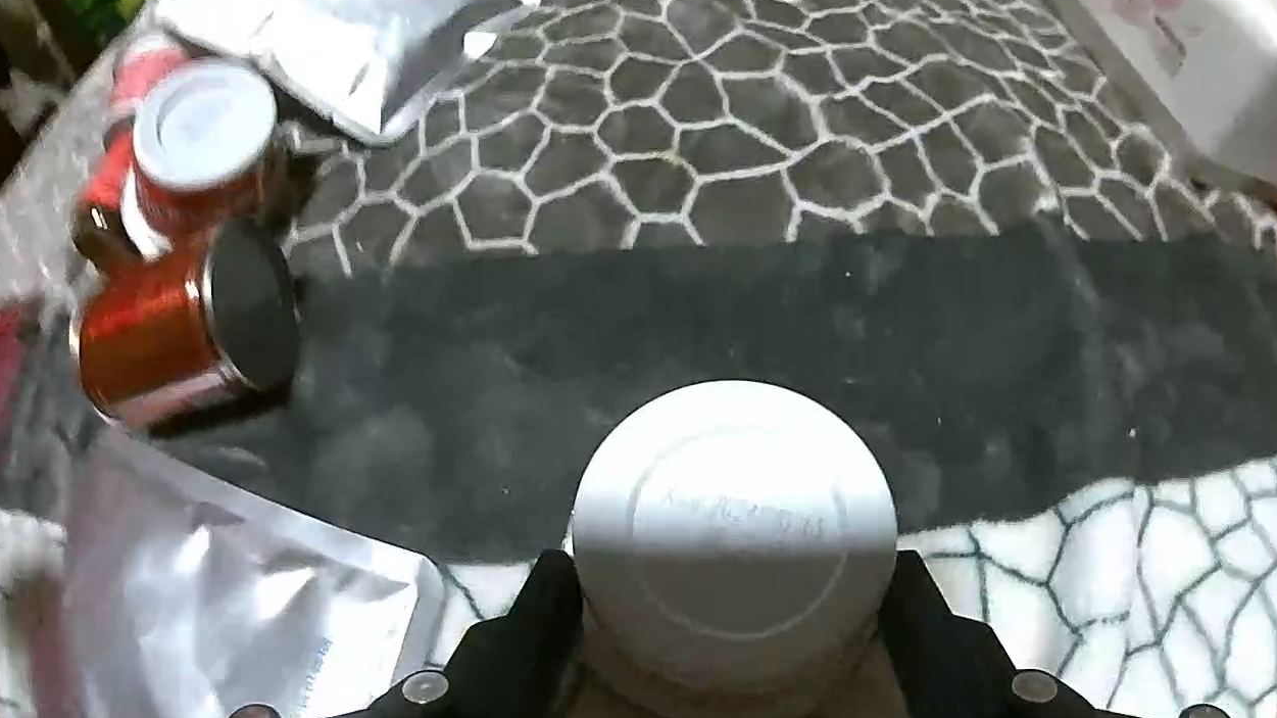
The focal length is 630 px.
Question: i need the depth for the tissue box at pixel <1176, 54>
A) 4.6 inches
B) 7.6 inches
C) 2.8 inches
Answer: B

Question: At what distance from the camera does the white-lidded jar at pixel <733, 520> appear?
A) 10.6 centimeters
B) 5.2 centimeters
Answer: A

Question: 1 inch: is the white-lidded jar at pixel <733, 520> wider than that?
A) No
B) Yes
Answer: B

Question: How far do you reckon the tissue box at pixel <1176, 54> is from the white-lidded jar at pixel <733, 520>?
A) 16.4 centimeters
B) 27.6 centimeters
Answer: B

